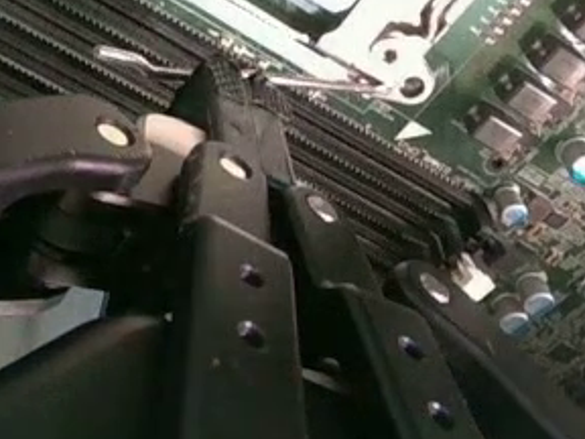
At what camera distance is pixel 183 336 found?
0.262 feet

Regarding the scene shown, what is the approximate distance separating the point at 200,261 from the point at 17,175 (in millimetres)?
23

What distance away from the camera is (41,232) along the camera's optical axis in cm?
10.4

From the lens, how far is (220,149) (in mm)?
121

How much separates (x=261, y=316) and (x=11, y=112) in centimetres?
4.1

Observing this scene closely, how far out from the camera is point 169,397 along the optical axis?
0.244 feet

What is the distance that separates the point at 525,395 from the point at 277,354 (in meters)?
0.040

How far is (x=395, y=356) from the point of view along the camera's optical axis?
0.094 metres

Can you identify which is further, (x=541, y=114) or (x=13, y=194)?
(x=541, y=114)

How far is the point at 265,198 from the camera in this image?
11.7 centimetres

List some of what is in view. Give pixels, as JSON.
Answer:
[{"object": "thin wire locking lever", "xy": [135, 57]}]

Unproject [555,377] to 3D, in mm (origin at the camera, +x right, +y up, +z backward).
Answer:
(77, -46, -257)

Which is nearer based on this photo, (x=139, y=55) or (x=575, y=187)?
(x=139, y=55)

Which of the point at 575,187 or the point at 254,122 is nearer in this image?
the point at 254,122

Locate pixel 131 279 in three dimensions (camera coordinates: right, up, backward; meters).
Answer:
(-0.022, -0.008, -0.110)

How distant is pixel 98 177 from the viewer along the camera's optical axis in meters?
0.101

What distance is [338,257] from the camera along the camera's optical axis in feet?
0.379
